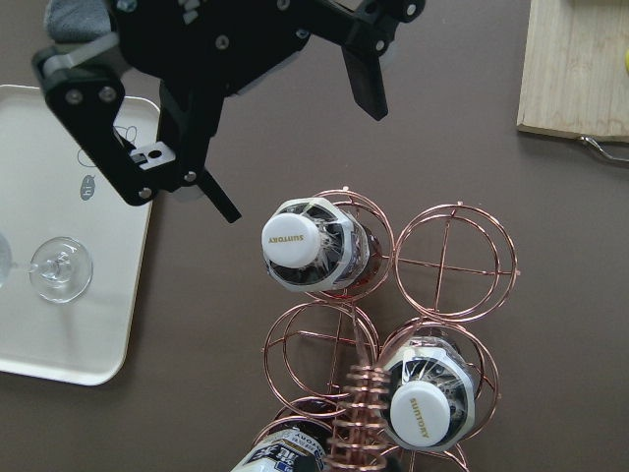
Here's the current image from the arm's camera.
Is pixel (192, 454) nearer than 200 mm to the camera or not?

no

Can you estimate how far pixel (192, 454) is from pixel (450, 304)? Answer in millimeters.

302 mm

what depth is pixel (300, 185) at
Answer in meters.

0.489 m

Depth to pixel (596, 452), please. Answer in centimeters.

43.6 cm

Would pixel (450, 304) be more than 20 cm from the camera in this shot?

yes

